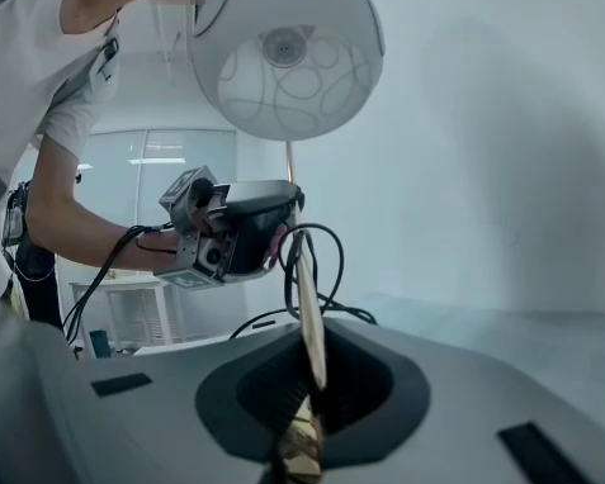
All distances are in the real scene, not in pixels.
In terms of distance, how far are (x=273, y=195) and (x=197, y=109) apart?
2.876 m

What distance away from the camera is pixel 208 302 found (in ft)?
6.248

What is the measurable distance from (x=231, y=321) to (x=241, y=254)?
2.070m

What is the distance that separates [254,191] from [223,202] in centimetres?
3.8

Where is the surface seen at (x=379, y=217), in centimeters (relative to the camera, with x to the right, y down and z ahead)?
(20.7, -6.4, 48.3)

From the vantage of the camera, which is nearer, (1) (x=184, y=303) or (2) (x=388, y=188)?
(2) (x=388, y=188)

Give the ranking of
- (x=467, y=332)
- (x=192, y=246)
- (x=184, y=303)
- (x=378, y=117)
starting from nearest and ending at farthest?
(x=192, y=246)
(x=467, y=332)
(x=378, y=117)
(x=184, y=303)

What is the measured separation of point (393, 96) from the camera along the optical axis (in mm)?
363

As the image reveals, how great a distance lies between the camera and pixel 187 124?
2.018 metres

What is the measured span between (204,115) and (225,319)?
251.8 cm

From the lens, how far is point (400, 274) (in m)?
0.439

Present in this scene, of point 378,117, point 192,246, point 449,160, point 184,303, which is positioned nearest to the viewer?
point 192,246

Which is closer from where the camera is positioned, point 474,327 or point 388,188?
point 474,327

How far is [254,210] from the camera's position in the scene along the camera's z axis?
0.613 feet

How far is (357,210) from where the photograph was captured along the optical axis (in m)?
0.569

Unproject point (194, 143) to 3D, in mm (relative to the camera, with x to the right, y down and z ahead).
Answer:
(-1379, -1201, 2077)

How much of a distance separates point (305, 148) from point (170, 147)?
2.111m

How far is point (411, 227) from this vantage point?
0.392 metres

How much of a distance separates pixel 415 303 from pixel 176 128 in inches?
114.06

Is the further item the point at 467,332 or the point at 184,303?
the point at 184,303

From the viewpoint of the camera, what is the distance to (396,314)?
1.201 feet

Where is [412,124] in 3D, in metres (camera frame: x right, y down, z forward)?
(0.243, -0.258, 0.337)

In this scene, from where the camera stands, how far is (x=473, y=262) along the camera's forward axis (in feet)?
0.875
